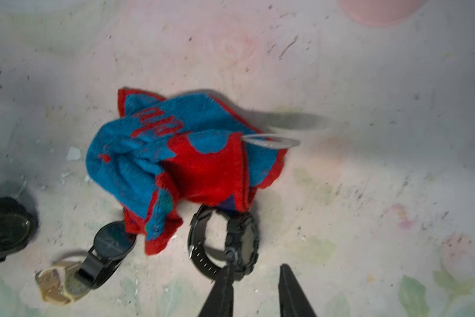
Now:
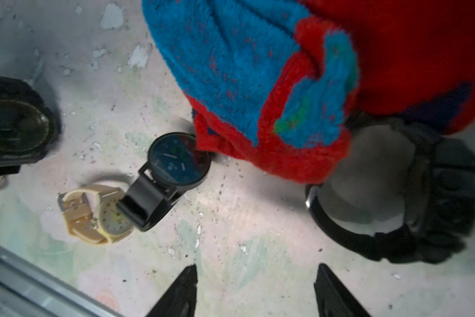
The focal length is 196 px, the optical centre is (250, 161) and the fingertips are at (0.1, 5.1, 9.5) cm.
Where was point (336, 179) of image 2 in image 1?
[213, 236]
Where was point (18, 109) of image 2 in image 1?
[9, 220]
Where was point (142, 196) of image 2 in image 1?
[90, 267]
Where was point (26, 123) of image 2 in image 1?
[14, 227]
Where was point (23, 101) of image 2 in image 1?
[12, 214]
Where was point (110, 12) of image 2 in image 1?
[72, 151]
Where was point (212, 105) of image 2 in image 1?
[130, 207]
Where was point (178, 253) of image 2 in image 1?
[124, 301]
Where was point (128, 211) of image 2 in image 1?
[82, 278]
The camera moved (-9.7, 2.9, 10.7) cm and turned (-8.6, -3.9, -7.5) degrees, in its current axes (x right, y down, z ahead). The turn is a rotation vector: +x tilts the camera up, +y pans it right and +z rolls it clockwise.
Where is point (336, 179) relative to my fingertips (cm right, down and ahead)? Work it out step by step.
In image 1: (213, 236)
Lens distortion: small
Corrected for the turn = (213, 236) rotated by (8.6, 3.9, 7.5) degrees = (221, 199)
Parallax in x = 221 - 336 = -115 px
Pixels from centre = 221 - 250 = -29 px
Depth = (focal length * move right - pixels from centre * move ahead) / parallax = (196 * (-9.7) - (-29) * 10.7) / (-115) = (-1901.2 - (-310.3)) / (-115) = -1590.9 / (-115) = 13.8 cm
Right of the camera = (x - centre x) * depth / focal length = (336 - 250) * 13.8 / 196 = 6.1 cm
Down from the camera = (y - centre y) * depth / focal length = (179 - 161) * 13.8 / 196 = 1.3 cm
Offset = (right, down, depth) - fingertips = (6.1, 1.3, 13.8) - (0.1, 5.1, 9.5) = (6.0, -3.8, 4.3) cm
Is that point where the fingertips would close? no
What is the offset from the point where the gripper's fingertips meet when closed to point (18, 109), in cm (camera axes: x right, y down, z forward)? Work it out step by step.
In image 1: (9, 220)
Lens distortion: small, but non-square pixels can throw off triangulation
Depth by eye ~ 15.2 cm
Right of the camera ~ -18.1 cm
Down from the camera ~ -3.8 cm
Offset = (right, down, depth) - fingertips = (-18.1, -3.8, 15.2) - (0.1, 5.1, 9.5) = (-18.2, -8.9, 5.7) cm
Is that point where the fingertips would close? no
